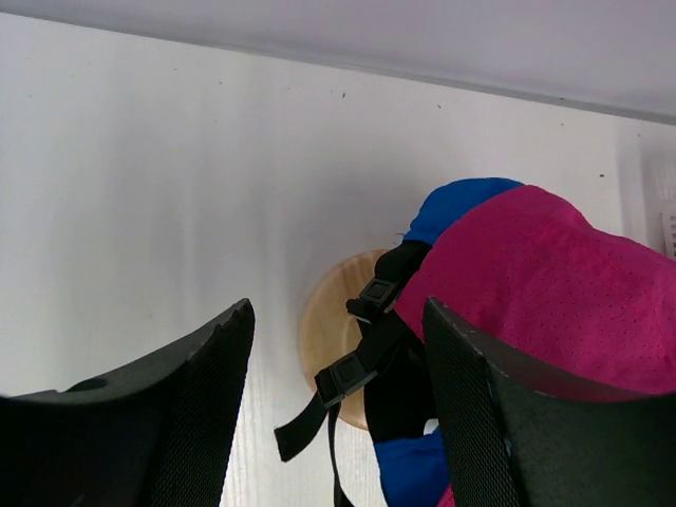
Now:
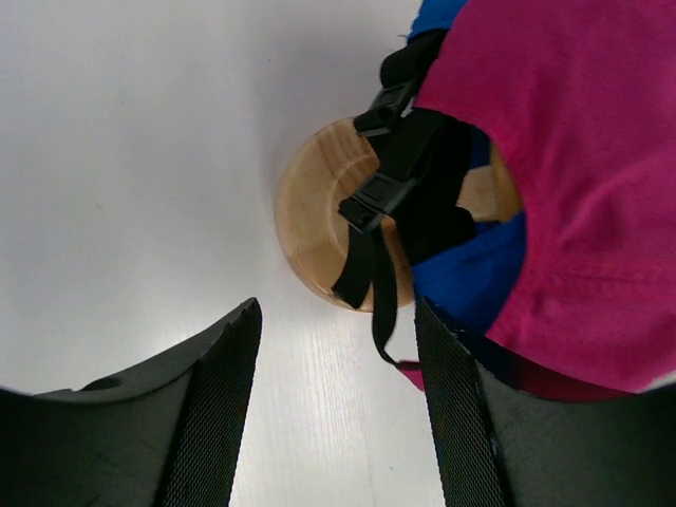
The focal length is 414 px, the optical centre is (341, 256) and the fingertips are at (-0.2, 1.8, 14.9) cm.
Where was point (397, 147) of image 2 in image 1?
[372, 339]
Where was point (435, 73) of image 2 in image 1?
[412, 286]
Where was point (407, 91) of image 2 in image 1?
[391, 291]
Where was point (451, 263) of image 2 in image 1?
[404, 450]
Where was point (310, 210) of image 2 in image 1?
[327, 333]
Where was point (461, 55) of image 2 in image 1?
[431, 278]
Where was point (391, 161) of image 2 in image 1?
[364, 349]
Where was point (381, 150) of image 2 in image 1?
[364, 335]
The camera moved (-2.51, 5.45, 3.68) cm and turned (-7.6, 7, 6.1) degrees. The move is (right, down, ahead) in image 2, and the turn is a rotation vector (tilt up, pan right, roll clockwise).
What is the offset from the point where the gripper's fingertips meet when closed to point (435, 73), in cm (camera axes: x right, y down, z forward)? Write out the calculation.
Same point in image 1: (412, 286)
Lens distortion: small
Without the rotation = (412, 286) rotated by (7.6, -7, -6.1) degrees = (361, 226)
Parallax in y = 226 − 73 = 153 px
Pixels from centre = 226 − 256 = -30 px
Depth = (focal length × move down − pixels from centre × move ahead) / parallax = (414 × 5.45 − (-30) × 3.68) / 153 = (2256.3 − (-110.4)) / 153 = 2366.7 / 153 = 15.5 cm
Right of the camera = (x − centre x) × depth / focal length = (435 − 341) × 15.5 / 414 = 3.5 cm
Down from the camera = (y − centre y) × depth / focal length = (73 − 256) × 15.5 / 414 = -6.9 cm
Offset = (right, down, depth) − fingertips = (3.5, -6.9, 15.5) − (-0.2, 1.8, 14.9) = (3.7, -8.7, 0.6) cm
Is that point where the fingertips would close? no
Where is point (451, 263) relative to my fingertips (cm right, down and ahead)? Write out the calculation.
Same point in image 1: (404, 450)
Lens distortion: small
Without the rotation = (404, 450) rotated by (7.6, -7, -6.1) degrees = (367, 380)
Parallax in y = 380 − 263 = 117 px
Pixels from centre = 380 − 256 = 124 px
Depth = (focal length × move down − pixels from centre × move ahead) / parallax = (414 × 5.45 − 124 × 3.68) / 117 = (2256.3 − 456.32) / 117 = 1799.98 / 117 = 15.4 cm
Right of the camera = (x − centre x) × depth / focal length = (451 − 341) × 15.4 / 414 = 4.1 cm
Down from the camera = (y − centre y) × depth / focal length = (263 − 256) × 15.4 / 414 = 0.3 cm
Offset = (right, down, depth) − fingertips = (4.1, 0.3, 15.4) − (-0.2, 1.8, 14.9) = (4.3, -1.5, 0.5) cm
Is that point where the fingertips would close? maybe
